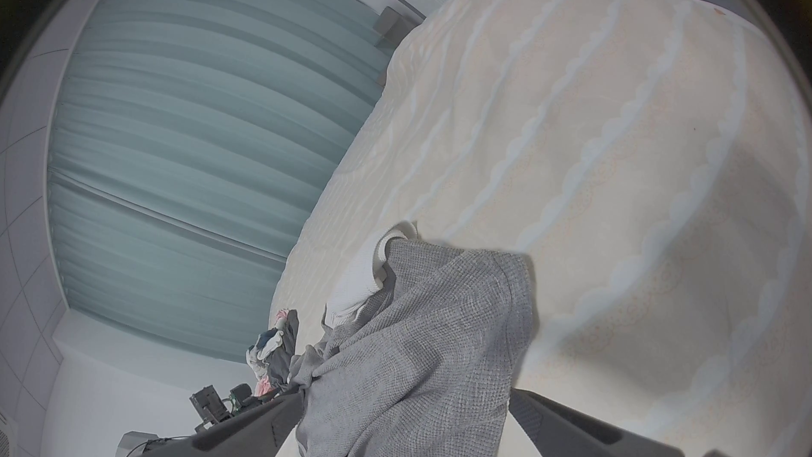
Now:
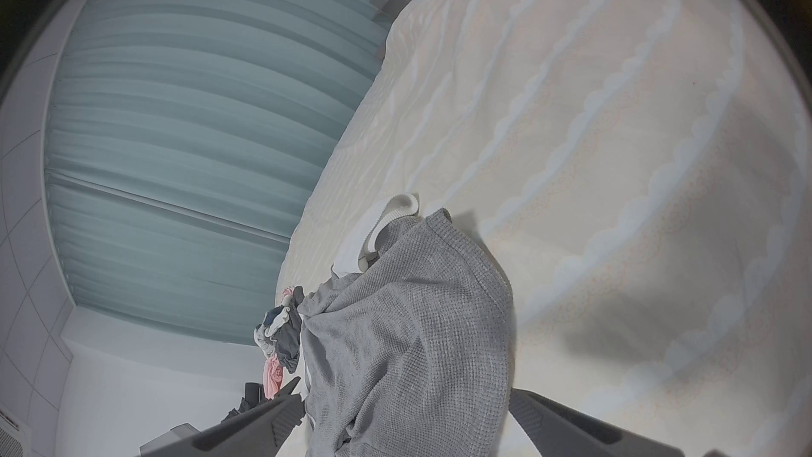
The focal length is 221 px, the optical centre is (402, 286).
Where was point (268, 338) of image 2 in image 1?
[260, 361]
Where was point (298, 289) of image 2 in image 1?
[293, 312]
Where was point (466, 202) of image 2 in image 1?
[461, 248]
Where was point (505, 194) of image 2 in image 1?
[499, 244]
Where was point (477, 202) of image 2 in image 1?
[471, 249]
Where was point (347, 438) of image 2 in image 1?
out of view
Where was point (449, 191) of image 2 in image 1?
[445, 234]
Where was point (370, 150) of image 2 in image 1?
[367, 180]
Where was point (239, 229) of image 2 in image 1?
[236, 246]
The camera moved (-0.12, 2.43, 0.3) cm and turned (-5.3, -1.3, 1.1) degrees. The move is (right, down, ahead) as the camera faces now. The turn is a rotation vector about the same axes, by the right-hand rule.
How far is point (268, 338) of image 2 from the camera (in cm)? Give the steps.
Same point in image 1: (260, 361)
Lens distortion: too large to triangulate
Depth: about 72.4 cm
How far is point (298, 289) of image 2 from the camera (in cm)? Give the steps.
Same point in image 1: (293, 312)
Lens distortion: small
Without the rotation = (293, 312) rotated by (5.3, 1.3, -1.1) degrees = (300, 293)
Disparity in y = 293 - 289 = 4 px, too small to triangulate
Depth: about 78.3 cm
